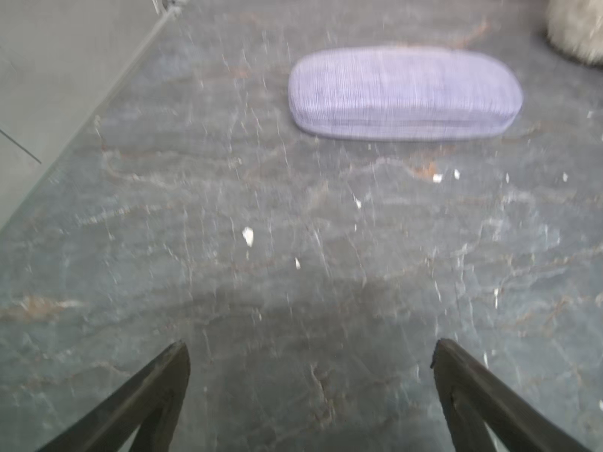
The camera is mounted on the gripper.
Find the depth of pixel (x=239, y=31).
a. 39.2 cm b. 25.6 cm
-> b. 25.6 cm
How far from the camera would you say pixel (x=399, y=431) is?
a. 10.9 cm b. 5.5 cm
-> a. 10.9 cm
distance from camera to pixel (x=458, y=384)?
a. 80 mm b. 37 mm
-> a. 80 mm
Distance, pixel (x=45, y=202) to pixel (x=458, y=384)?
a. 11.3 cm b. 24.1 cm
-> b. 24.1 cm
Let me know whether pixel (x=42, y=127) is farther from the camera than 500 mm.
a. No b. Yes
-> a. No
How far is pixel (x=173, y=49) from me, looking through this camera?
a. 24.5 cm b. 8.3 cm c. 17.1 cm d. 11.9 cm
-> a. 24.5 cm
